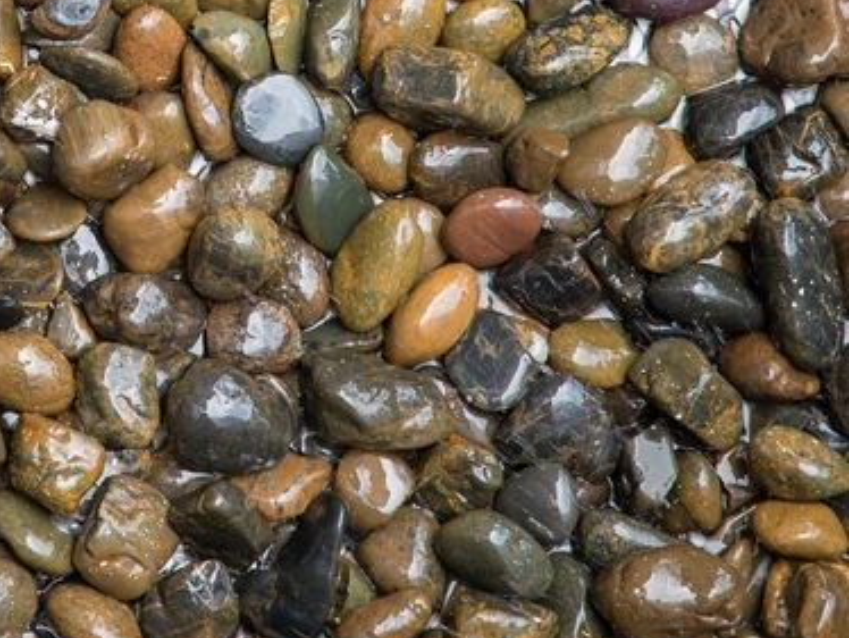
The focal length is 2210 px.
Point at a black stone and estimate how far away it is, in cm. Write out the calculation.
Pixel: (800, 282)
Edges: (782, 198), (818, 371)
Apparent span = √((818 - 782)² + (371 - 198)²) = 177 px
Physical span ≈ 5.0 cm
Depth = focal length × physical span / apparent span = 2210 × 5.0 / 177 = 62.4 cm
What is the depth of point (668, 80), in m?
0.64
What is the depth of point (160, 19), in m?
0.63
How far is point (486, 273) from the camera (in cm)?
64.7
